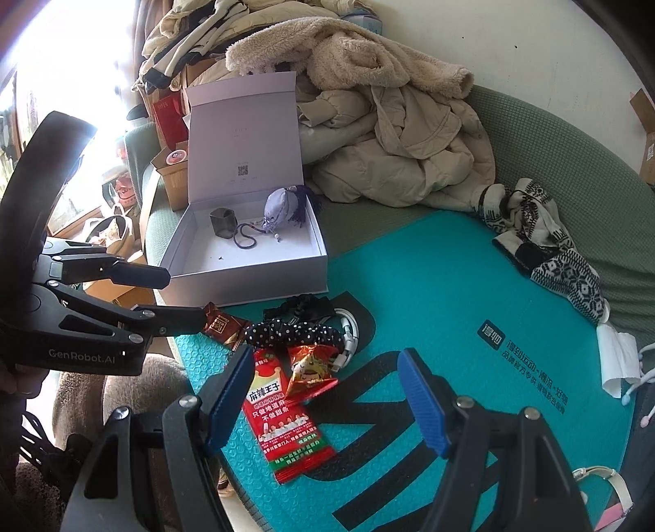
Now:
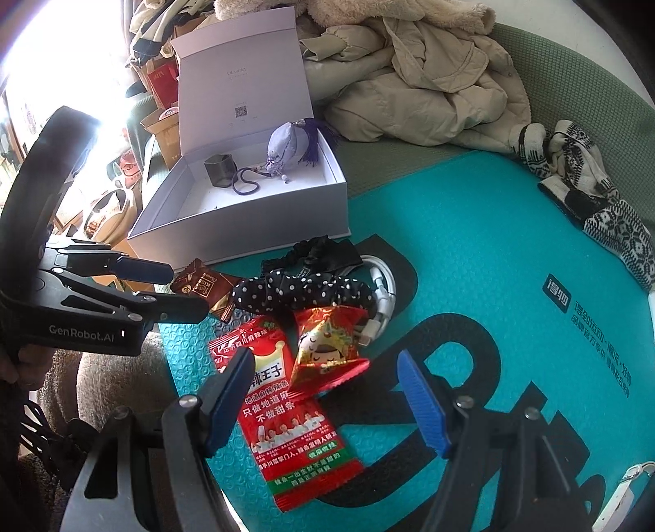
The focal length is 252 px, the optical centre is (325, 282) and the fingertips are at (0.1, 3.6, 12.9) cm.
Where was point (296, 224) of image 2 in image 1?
[288, 283]
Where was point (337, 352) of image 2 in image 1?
[317, 374]
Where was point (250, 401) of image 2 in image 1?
[258, 406]
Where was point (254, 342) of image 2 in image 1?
[258, 367]
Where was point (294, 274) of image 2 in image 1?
[288, 321]
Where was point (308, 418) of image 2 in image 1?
[297, 417]
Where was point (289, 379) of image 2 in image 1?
[285, 392]
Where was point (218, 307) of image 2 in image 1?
[230, 341]
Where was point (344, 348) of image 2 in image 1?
[321, 372]
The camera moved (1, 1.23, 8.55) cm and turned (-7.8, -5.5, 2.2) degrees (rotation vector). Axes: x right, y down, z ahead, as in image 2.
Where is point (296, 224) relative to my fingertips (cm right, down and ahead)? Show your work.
In image 1: (288, 283)
Lens distortion: small
Corrected for the turn = (288, 283) rotated by (7.8, 5.5, -2.2) degrees = (312, 250)
Shift in y = 250 - 224 = 26 px
Pixels from centre = 250 - 282 = -32 px
Depth = (focal length * move down - pixels from centre * move ahead) / shift = (252 * 1.23 - (-32) * 8.55) / 26 = (309.96 - (-273.6)) / 26 = 583.56 / 26 = 22.4 cm
Right of the camera ≈ -2.7 cm
Down from the camera ≈ -5.3 cm
Offset = (right, down, depth) - fingertips = (-2.7, -5.3, 22.4) - (0.1, 3.6, 12.9) = (-2.8, -8.9, 9.5) cm
Between the fingers? no
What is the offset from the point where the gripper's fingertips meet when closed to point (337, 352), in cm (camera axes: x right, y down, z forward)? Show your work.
In image 1: (317, 374)
Lens distortion: too large to triangulate
Depth by eye ≈ 14.9 cm
Right of the camera = (x - centre x) * depth / focal length = (337 - 325) * 14.9 / 252 = 0.7 cm
Down from the camera = (y - centre y) * depth / focal length = (352 - 282) * 14.9 / 252 = 4.1 cm
Offset = (right, down, depth) - fingertips = (0.7, 4.1, 14.9) - (0.1, 3.6, 12.9) = (0.6, 0.5, 2.0) cm
Between the fingers? no
